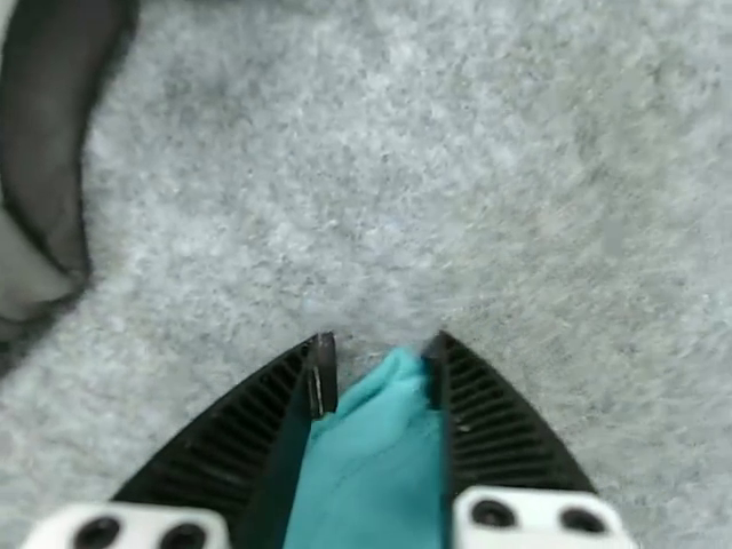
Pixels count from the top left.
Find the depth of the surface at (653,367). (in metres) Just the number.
0.147
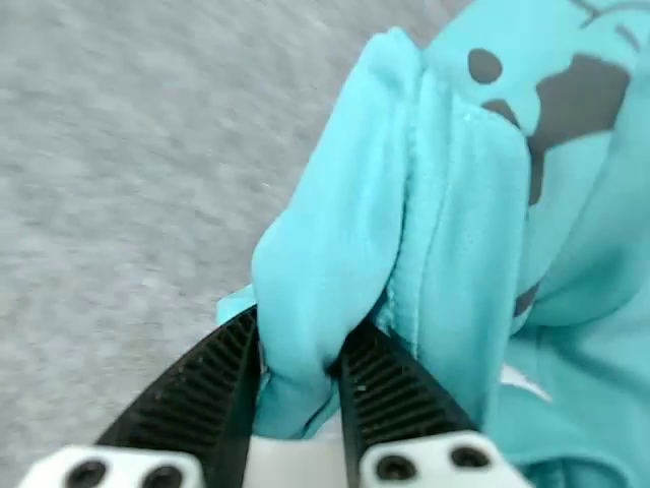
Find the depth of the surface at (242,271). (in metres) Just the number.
0.200
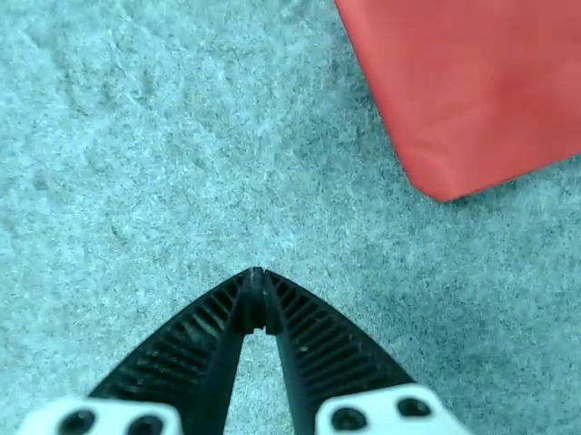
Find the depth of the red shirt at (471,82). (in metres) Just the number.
0.169
